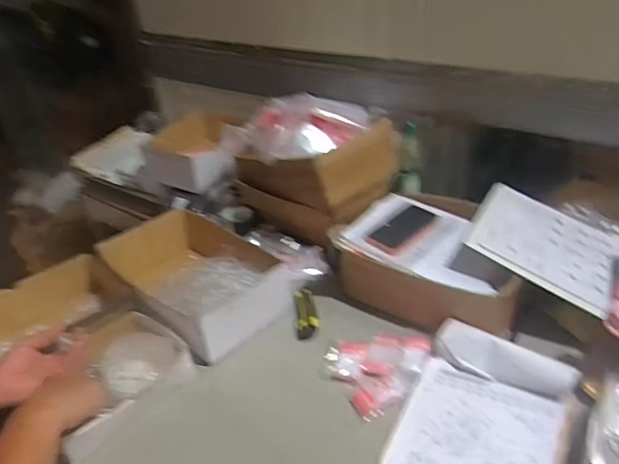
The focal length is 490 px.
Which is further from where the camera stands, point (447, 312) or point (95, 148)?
point (95, 148)

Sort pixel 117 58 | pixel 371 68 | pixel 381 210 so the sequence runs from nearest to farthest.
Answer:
1. pixel 381 210
2. pixel 371 68
3. pixel 117 58

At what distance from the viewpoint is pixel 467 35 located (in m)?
1.029

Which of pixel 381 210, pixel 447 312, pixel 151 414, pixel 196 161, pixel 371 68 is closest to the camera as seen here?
pixel 151 414

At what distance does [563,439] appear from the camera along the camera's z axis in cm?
65.6

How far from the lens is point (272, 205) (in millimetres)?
1183

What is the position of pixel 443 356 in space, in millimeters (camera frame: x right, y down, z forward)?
(221, 207, 791)

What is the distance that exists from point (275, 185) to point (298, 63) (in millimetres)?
364

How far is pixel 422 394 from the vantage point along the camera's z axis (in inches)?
29.20

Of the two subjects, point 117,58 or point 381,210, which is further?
point 117,58

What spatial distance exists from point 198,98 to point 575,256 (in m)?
1.140

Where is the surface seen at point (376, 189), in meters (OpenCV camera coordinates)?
(0.149, -0.089, 1.109)

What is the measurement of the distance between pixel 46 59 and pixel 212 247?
190.6 cm

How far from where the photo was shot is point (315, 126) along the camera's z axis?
3.556ft

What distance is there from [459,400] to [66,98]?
8.011 ft

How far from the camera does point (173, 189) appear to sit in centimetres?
139.7

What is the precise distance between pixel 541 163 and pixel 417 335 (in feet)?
2.408

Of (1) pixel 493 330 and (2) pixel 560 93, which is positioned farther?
(2) pixel 560 93

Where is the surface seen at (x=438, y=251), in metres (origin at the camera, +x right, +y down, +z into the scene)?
(0.236, 0.039, 0.897)

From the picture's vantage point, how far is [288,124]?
43.16 inches

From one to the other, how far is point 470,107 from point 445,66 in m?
0.100

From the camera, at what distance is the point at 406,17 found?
108.9 centimetres

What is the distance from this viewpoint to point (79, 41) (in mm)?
2318
